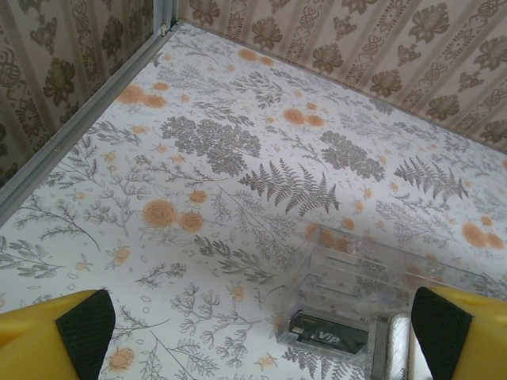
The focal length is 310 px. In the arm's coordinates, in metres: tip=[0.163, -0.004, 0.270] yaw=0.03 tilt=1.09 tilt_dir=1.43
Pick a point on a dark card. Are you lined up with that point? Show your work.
Dark card: pixel (329, 335)
Where the gripper would land, going straight down: (184, 374)
Offset right in the picture: about 0.142 m
Offset up in the picture: about 0.034 m
Picture right, in the arm's axes = (cos(yaw), sin(yaw)) = (cos(0.03), sin(0.03)) = (1.000, 0.030)
Picture up, in the arm's axes = (-sin(yaw), cos(yaw)) = (-0.030, 1.000)
Move = offset right * picture right + offset up * picture up = 0.142 * (1.000, 0.030) + 0.034 * (-0.030, 1.000) = (0.141, 0.038) m
Goal = tip + move = (0.163, -0.004) + (0.141, 0.038) = (0.304, 0.034) m
Length of the move = sqrt(0.141^2 + 0.038^2) = 0.146 m
Lined up (within 0.02 m)? 0.146 >= 0.02, so no
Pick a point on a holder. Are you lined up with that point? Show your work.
Holder: pixel (380, 265)
Where the gripper would land, going straight down: (184, 374)
Offset right in the picture: about 0.255 m
Offset up in the picture: about 0.134 m
Picture right, in the arm's axes = (cos(yaw), sin(yaw)) = (cos(0.03), sin(0.03)) = (1.000, 0.030)
Picture up, in the arm's axes = (-sin(yaw), cos(yaw)) = (-0.030, 1.000)
Move = offset right * picture right + offset up * picture up = 0.255 * (1.000, 0.030) + 0.134 * (-0.030, 1.000) = (0.251, 0.142) m
Goal = tip + move = (0.163, -0.004) + (0.251, 0.142) = (0.414, 0.138) m
Length of the move = sqrt(0.251^2 + 0.142^2) = 0.288 m
Lined up (within 0.02 m)? 0.288 >= 0.02, so no
